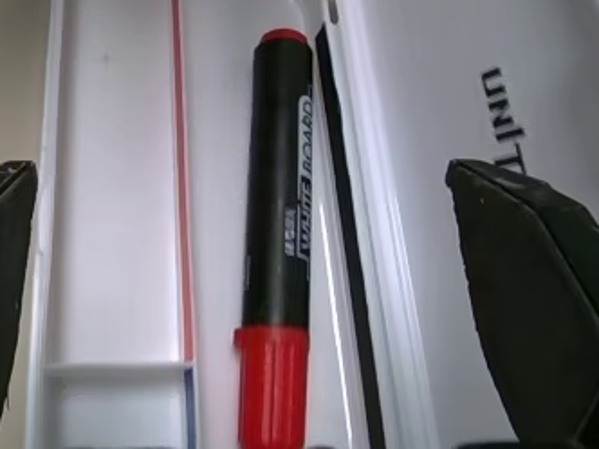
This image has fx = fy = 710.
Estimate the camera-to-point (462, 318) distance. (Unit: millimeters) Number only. 177
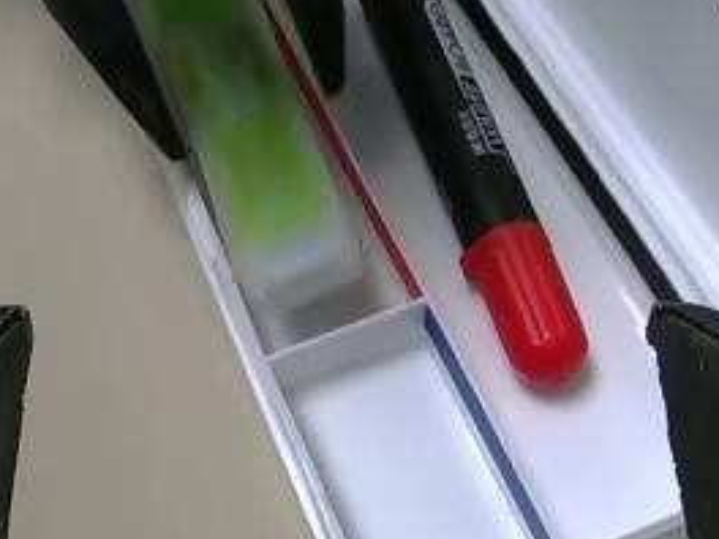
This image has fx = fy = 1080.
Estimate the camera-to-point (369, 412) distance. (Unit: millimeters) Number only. 219
